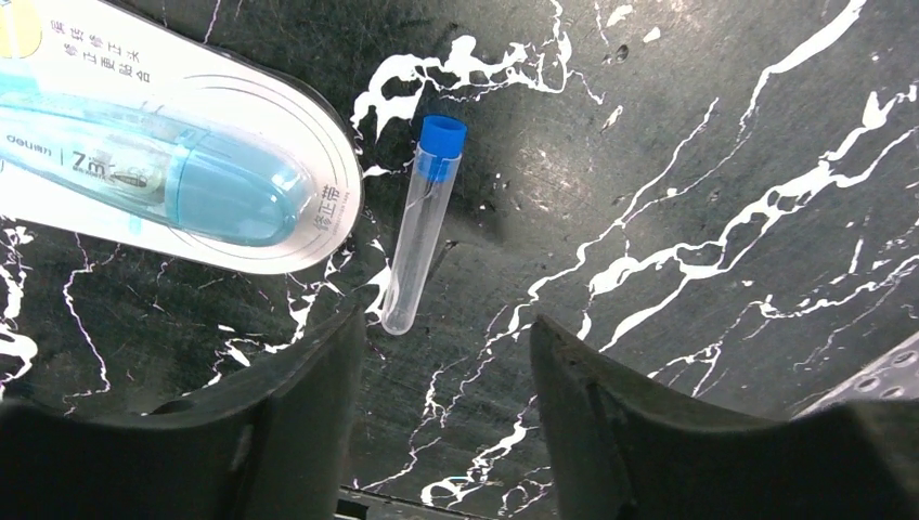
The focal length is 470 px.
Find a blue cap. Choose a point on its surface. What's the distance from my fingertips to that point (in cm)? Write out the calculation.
Where the fingertips would meet: at (443, 320), depth ≈ 14.9 cm
Blue cap: at (441, 143), depth ≈ 13.2 cm
Ahead = object depth - fingertip depth = 13.2 - 14.9 = -1.7 cm
Right of the fingertips ≈ 0.0 cm
Down from the fingertips ≈ -5.2 cm
Total distance = √(ahead² + right² + down²) = √((-1.7)² + 0.0² + (-5.2)²) = 5.5 cm
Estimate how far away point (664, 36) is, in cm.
13.0
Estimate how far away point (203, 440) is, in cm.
5.4
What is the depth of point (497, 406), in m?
0.225
